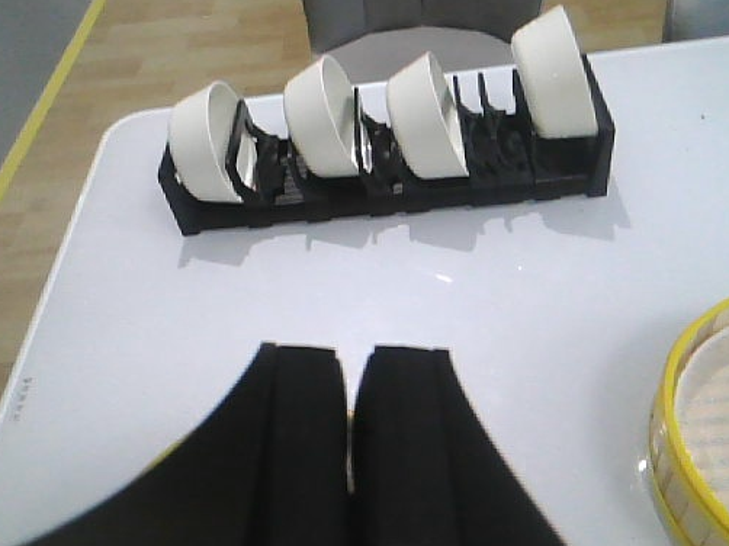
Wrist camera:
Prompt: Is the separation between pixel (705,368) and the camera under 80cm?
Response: Yes

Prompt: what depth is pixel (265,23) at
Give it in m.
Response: It's about 2.697m away.

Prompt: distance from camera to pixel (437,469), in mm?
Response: I'd say 85mm.

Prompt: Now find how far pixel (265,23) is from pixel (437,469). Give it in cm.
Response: Roughly 281.7cm in a straight line.

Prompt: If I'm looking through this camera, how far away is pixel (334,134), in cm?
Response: Estimated at 62.1cm.

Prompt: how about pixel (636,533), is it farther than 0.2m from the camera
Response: Yes

